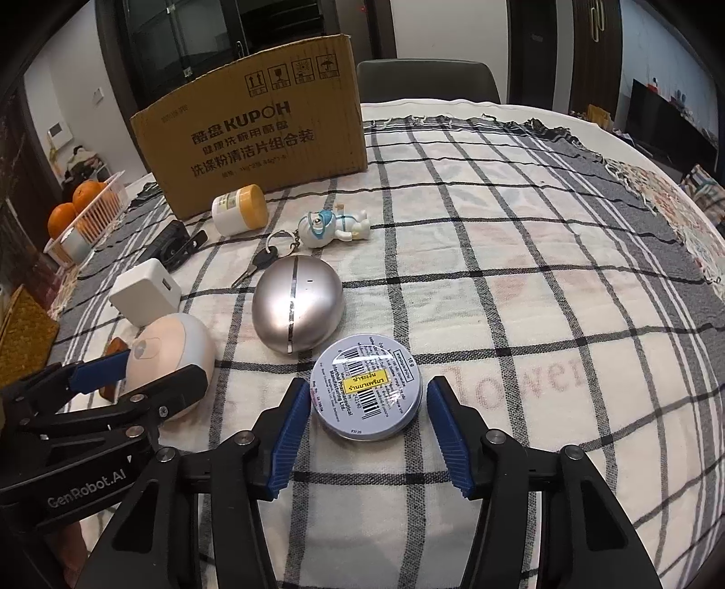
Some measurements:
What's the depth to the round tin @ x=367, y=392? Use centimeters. around 11.1cm
